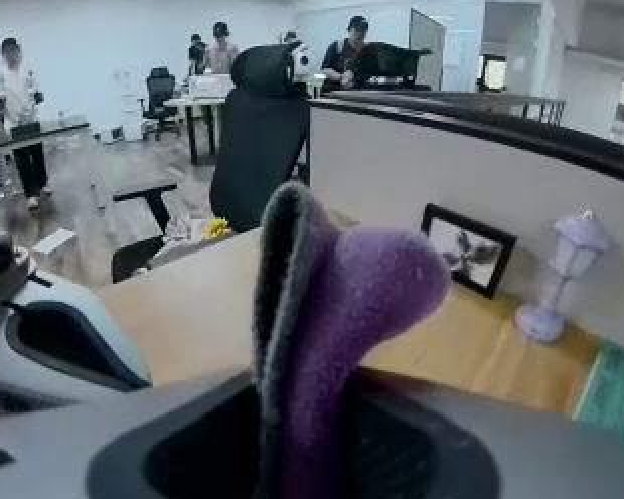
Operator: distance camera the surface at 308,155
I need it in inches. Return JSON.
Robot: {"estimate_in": 27.3}
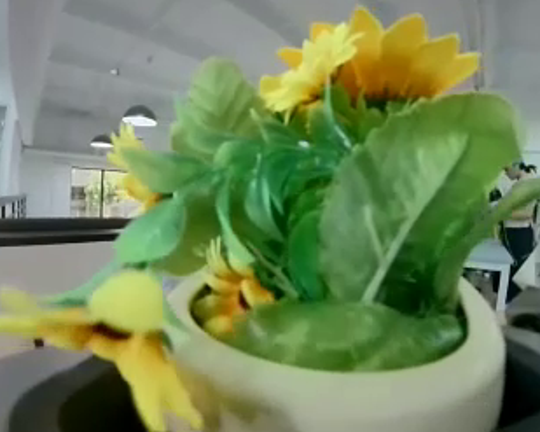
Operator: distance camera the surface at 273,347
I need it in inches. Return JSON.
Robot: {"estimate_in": 3.0}
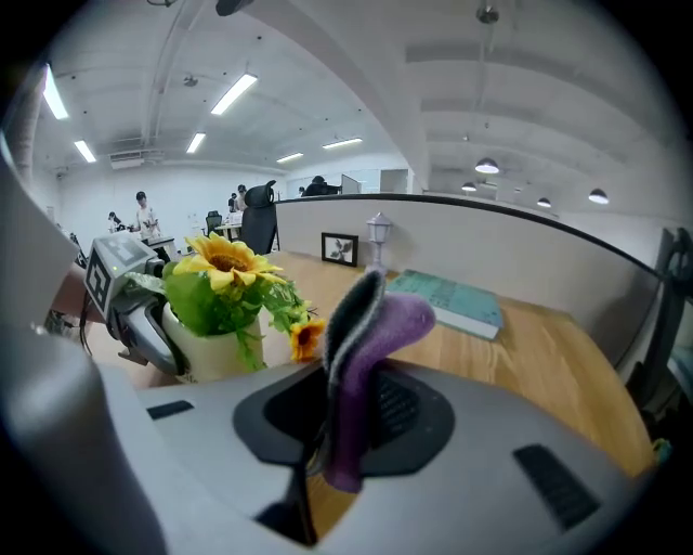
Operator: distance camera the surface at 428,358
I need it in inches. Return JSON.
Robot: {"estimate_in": 8.6}
